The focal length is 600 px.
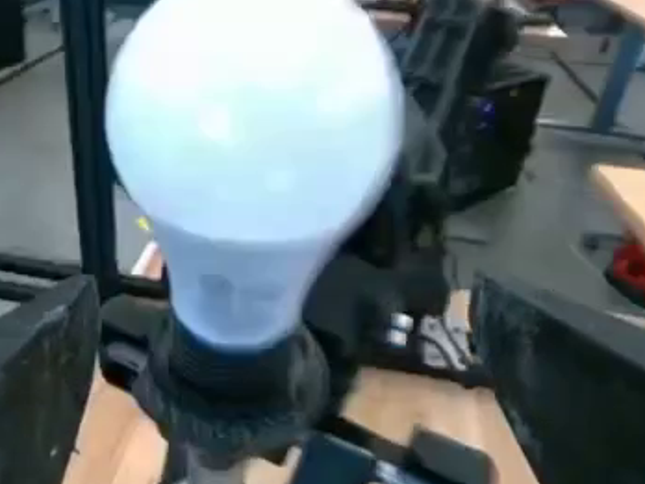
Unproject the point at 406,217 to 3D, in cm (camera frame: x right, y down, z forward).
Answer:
(3.7, -1.1, 27.9)

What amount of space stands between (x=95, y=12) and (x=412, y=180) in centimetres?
40.9

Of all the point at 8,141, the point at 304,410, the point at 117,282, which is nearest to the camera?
the point at 304,410

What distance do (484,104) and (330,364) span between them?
2.44 meters

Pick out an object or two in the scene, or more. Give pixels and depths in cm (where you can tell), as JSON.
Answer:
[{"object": "lightbulb", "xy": [256, 134]}, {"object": "dark socket", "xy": [227, 379], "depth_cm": 17.7}]

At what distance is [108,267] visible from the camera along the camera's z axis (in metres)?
0.70

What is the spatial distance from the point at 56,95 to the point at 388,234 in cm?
340.5

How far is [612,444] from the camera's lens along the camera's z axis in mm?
81

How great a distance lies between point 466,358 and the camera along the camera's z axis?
29.60 inches

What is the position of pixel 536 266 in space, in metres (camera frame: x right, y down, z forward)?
(0.787, 0.085, 2.414)

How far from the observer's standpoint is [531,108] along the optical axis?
9.004 feet

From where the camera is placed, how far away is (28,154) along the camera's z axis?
101.94 inches

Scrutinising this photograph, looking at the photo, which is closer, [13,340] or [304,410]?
[13,340]

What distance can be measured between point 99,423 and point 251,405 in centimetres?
49.6

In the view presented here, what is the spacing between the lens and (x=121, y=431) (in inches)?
23.78

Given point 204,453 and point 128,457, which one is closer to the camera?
point 204,453

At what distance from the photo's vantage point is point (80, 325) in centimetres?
9.2

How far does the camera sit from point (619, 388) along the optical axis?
0.08 metres
